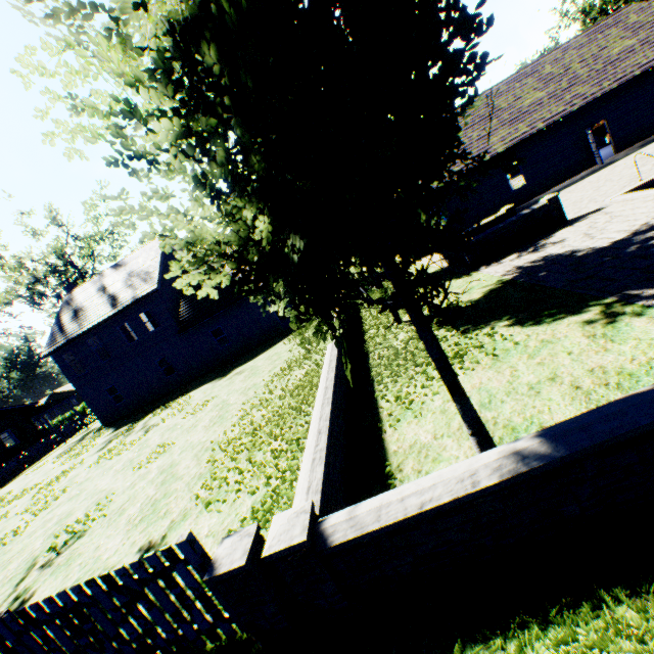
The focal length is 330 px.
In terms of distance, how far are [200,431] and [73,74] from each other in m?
10.3

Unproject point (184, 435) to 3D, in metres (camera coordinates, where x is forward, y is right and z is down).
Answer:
(11.51, -5.02, 3.83)

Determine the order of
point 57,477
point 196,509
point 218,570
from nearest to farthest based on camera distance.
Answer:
point 218,570
point 196,509
point 57,477

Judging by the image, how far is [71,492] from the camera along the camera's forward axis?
1242 cm

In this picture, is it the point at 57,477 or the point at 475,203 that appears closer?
the point at 57,477

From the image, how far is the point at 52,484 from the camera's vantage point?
15.1 meters

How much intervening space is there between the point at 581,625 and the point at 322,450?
2.80 meters

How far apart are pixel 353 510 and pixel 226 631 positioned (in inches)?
76.3

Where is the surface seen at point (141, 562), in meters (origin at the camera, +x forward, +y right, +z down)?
(3.21, -1.82, 2.31)

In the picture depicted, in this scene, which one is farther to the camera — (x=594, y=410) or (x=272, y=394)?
(x=272, y=394)

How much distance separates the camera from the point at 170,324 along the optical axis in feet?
78.1

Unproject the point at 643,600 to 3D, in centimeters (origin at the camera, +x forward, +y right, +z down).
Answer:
(215, 208, 180)

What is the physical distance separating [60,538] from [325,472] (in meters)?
9.17

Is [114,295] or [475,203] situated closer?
[475,203]

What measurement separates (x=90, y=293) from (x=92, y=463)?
1734cm

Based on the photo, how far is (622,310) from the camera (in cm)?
516

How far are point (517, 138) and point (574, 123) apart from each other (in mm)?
3241

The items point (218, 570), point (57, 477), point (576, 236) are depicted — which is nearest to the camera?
point (218, 570)

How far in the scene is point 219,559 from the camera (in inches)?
120

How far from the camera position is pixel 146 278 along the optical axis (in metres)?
24.3

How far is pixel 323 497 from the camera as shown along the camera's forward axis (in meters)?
3.58

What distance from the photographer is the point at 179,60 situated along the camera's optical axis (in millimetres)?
2498

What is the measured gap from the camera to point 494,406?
4645mm
